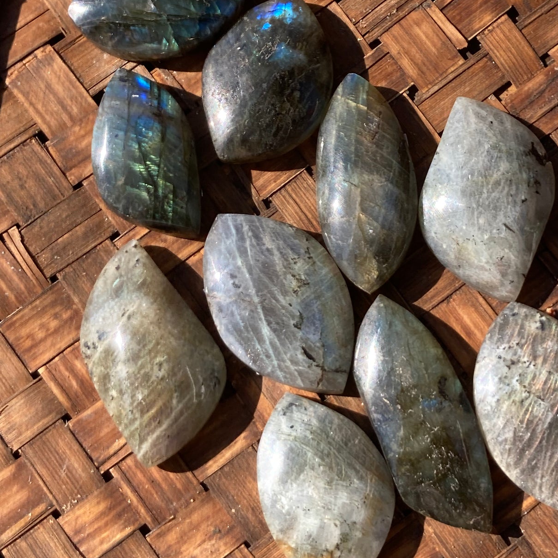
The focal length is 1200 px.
From the lens, the gray labradorite stone at (422, 418) is about 8.7 inches away.
In camera coordinates, point (401, 338) has a depth of 8.7 inches.
Point (66, 250) sits 9.3 inches from the camera.
The distance of point (423, 320) from the gray labradorite stone at (422, 418) is about 0.7 inches.
The segment joining point (66, 250) and point (401, 338) has a length of 2.7 inches.
From the look of it, point (423, 320) is 9.0 inches from the camera.
Seen from the camera, point (169, 313) lies at a depth of 9.0 inches.
